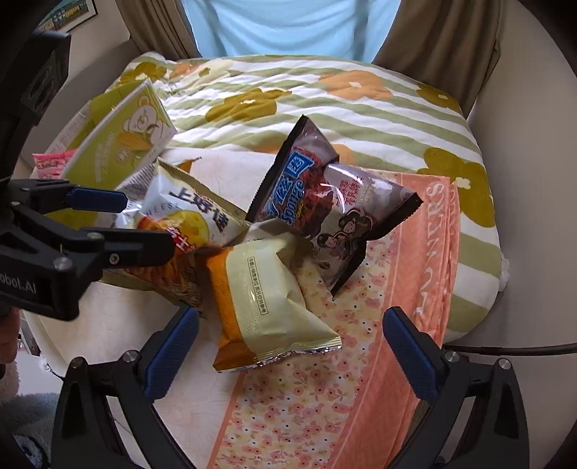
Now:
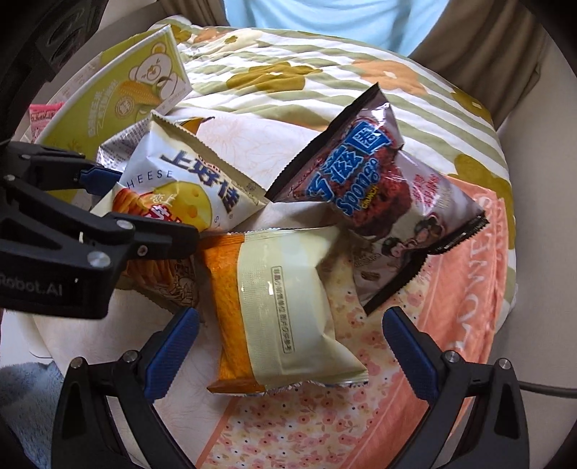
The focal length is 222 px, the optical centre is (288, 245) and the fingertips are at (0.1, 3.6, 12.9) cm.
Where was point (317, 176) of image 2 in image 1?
[269, 201]
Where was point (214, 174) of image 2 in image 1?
[209, 204]
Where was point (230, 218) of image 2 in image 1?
[223, 236]
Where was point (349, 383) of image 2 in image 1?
[326, 348]
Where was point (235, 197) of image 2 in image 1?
[225, 220]
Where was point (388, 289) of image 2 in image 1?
[346, 273]
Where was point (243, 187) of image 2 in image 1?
[231, 212]
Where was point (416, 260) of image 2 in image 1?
[362, 247]
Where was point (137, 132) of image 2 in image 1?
[143, 176]
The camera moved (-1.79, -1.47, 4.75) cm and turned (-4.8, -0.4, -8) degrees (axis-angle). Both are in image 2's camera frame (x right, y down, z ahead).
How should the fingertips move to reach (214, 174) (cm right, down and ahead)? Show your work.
In image 1: (209, 204)
Lens distortion: small
Without the rotation = (209, 204) rotated by (4.8, 0.4, 8) degrees = (217, 174)
Parallax in x = 217 - 214 = 3 px, too small to triangulate
Estimated depth: about 12.9 cm
Right of the camera: about -4.6 cm
Down from the camera: about -4.5 cm
Offset = (right, down, depth) - fingertips = (-4.6, -4.5, 12.9) - (0.1, 3.6, 12.9) = (-4.7, -8.1, 0.0) cm
If I closed now, would that point be between the fingertips? no
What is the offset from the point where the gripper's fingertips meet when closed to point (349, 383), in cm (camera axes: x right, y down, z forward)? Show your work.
In image 1: (326, 348)
Lens distortion: too large to triangulate
Estimated depth: about 11.0 cm
Right of the camera: about 3.6 cm
Down from the camera: about 8.2 cm
Offset = (right, down, depth) - fingertips = (3.6, 8.2, 11.0) - (0.1, 3.6, 12.9) = (3.5, 4.6, -1.9) cm
If I closed now, would that point be between the fingertips? no
